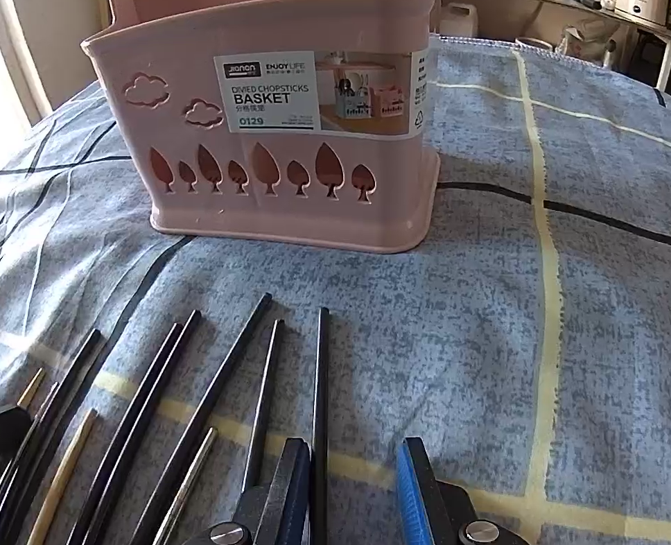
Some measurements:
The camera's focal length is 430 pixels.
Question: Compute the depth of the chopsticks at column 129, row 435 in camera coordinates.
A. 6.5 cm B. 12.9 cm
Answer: B

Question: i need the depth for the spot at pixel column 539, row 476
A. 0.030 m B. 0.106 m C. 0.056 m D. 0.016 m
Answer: B

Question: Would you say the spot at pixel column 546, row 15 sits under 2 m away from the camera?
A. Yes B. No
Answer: A

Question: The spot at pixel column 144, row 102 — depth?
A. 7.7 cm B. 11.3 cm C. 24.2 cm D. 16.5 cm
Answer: D

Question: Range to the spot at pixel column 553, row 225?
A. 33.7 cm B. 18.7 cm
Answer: B

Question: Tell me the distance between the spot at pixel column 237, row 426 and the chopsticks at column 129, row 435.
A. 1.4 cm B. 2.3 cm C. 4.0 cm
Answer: C

